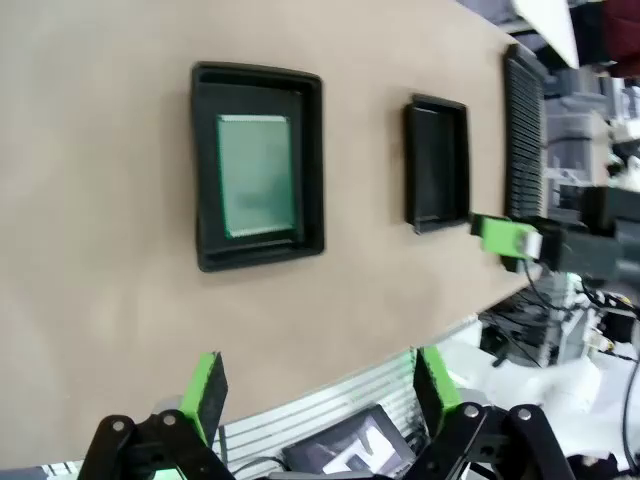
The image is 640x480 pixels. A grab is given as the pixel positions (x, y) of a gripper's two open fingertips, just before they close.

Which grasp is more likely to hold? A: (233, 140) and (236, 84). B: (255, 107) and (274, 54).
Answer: B

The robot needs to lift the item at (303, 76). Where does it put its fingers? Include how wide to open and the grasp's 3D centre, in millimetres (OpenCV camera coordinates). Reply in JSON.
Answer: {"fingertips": [[255, 104], [258, 53]], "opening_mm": 56, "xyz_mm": [-63, -167, 332]}

